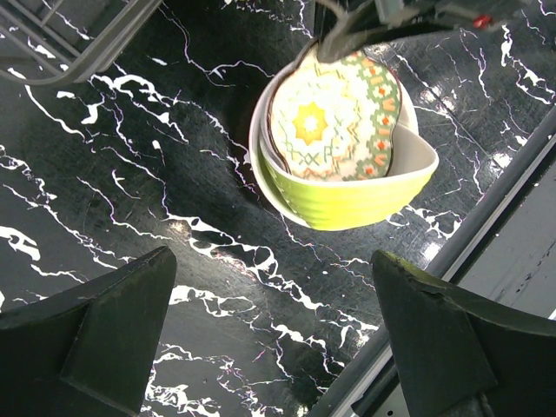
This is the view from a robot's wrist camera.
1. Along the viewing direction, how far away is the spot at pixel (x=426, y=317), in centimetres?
9.8 centimetres
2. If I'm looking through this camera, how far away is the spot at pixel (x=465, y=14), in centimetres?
12.2 centimetres
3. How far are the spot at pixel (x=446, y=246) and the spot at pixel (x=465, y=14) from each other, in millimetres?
245 millimetres
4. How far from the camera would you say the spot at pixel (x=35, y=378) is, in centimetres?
6.3 centimetres
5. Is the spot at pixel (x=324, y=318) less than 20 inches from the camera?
yes
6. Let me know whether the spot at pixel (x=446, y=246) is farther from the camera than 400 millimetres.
no
